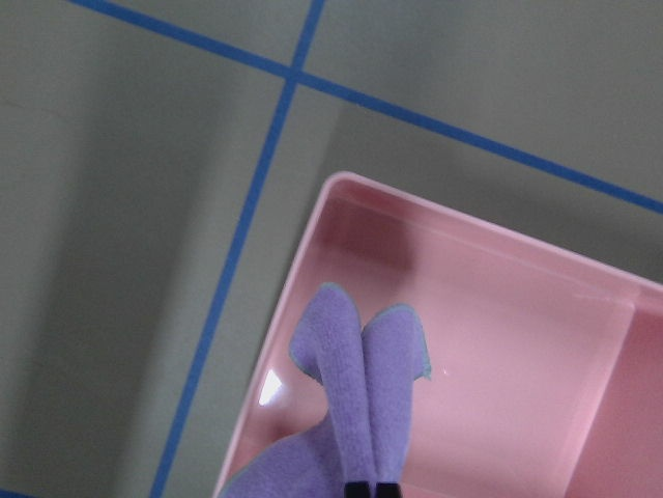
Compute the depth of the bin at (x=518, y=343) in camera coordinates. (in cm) 42.1cm
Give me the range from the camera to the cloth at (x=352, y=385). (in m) 0.206m
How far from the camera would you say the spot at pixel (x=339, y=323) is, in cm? 23.3cm
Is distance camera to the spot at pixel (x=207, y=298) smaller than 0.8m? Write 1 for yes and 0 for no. 1
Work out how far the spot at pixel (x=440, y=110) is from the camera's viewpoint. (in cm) 40.0cm
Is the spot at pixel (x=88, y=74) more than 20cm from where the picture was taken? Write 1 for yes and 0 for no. 1
